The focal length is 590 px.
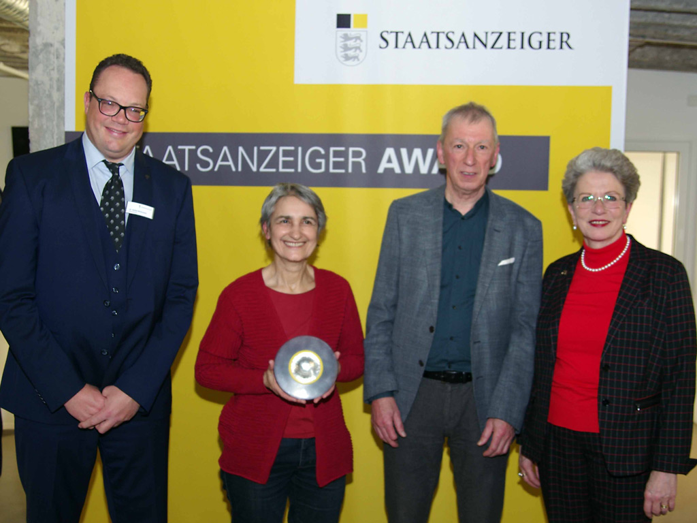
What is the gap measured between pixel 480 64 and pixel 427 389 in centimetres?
180

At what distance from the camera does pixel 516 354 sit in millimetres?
2246

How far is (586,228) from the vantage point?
2.16 meters

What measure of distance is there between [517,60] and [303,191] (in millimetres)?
1563

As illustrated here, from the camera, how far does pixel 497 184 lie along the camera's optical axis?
3.14 metres

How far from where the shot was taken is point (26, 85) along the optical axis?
23.1 ft

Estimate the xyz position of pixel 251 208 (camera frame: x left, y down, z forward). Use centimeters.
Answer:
(53, -29, 321)

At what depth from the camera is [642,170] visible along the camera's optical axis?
7785mm

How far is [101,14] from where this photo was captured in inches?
125

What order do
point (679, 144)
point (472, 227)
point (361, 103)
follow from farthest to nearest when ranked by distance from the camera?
point (679, 144), point (361, 103), point (472, 227)

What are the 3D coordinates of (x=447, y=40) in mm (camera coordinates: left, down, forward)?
(-522, -1165, 3123)

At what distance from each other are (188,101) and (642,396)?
2580 millimetres

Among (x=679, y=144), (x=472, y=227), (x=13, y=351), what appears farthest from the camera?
(x=679, y=144)

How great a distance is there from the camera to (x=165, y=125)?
127 inches

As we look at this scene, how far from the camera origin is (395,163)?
3.17m

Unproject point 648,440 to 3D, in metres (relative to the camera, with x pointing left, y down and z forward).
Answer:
(-1.01, 0.60, 1.99)

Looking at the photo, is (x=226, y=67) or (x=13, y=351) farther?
(x=226, y=67)

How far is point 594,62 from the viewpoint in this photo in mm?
3072

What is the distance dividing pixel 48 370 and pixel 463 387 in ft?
4.77

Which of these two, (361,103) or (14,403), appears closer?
(14,403)

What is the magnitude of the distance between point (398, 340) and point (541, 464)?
0.69 metres

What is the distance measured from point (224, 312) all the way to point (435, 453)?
986mm

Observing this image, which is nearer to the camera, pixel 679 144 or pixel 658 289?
pixel 658 289
